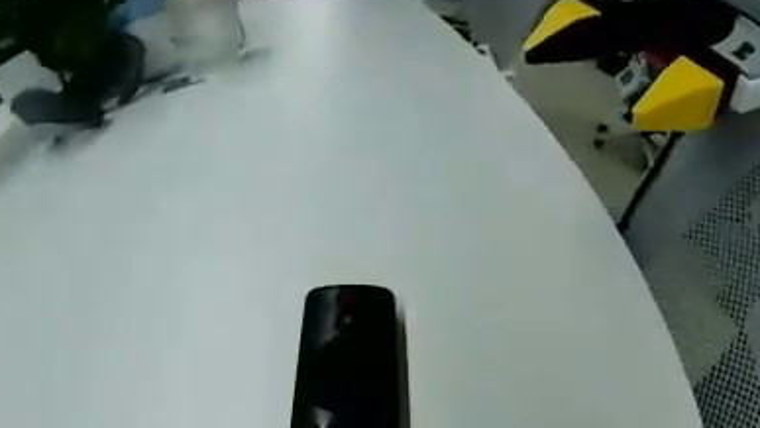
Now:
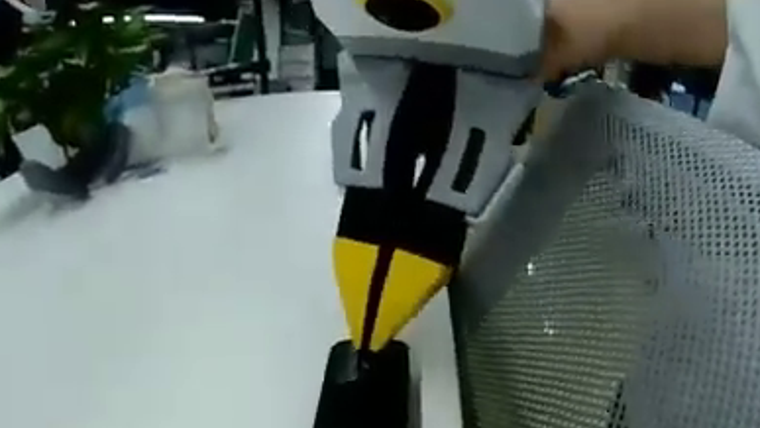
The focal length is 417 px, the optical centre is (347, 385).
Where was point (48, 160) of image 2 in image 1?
[46, 85]
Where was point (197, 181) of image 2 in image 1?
[252, 90]
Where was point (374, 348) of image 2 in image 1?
moved
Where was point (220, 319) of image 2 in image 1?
[434, 275]
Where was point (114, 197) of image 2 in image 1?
[143, 117]
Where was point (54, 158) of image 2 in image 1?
[50, 84]
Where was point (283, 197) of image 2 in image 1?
[386, 109]
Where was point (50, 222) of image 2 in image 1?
[63, 159]
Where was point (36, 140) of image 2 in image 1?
[22, 69]
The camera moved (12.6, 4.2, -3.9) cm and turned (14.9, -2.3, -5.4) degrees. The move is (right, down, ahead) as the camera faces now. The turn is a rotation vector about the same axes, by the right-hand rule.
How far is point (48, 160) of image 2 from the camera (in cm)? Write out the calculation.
Same point in image 1: (46, 85)
Lens distortion: too large to triangulate
Depth ≈ 44.3 cm
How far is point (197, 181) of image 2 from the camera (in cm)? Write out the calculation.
Same point in image 1: (252, 90)
Lens distortion: too large to triangulate
Depth ≈ 43.5 cm
